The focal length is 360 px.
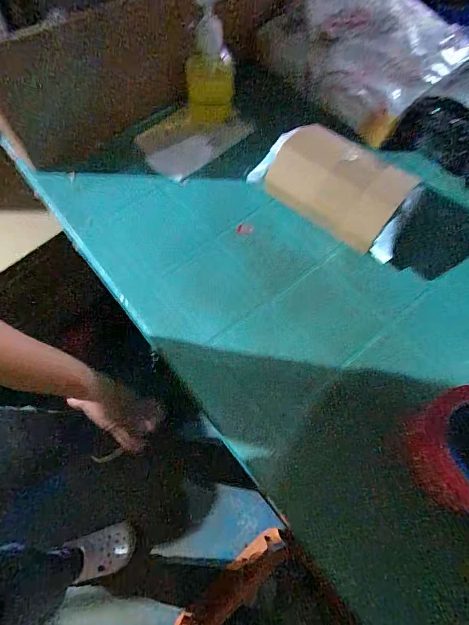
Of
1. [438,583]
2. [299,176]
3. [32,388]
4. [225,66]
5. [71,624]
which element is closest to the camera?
[32,388]

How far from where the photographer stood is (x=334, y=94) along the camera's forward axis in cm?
51.1

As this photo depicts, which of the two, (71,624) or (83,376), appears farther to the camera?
(71,624)

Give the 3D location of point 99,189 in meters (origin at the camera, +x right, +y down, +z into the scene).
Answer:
(-0.179, -0.163, 0.470)

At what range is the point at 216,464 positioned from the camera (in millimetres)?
939

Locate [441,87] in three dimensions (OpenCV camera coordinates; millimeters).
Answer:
(279, -303, 479)

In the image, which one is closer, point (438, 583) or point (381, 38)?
point (381, 38)

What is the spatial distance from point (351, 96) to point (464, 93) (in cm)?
14.3

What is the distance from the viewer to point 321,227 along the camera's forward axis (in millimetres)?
448

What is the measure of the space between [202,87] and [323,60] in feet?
0.587

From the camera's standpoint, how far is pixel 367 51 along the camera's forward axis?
19.86 inches

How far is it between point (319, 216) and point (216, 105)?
0.259 meters

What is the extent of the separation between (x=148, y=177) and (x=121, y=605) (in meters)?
0.940

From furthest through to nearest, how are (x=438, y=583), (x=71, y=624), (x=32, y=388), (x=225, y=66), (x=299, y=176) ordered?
1. (x=71, y=624)
2. (x=438, y=583)
3. (x=225, y=66)
4. (x=299, y=176)
5. (x=32, y=388)

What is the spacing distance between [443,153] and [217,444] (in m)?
0.803

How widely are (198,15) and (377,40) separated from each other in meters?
0.259

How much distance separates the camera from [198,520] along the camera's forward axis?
0.898m

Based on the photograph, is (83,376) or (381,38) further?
(381,38)

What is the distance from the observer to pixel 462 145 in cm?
45.9

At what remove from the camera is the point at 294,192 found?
0.448m

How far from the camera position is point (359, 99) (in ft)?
1.638

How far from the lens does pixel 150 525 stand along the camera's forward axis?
894 mm

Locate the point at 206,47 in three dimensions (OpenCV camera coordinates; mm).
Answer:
(-37, -350, 471)
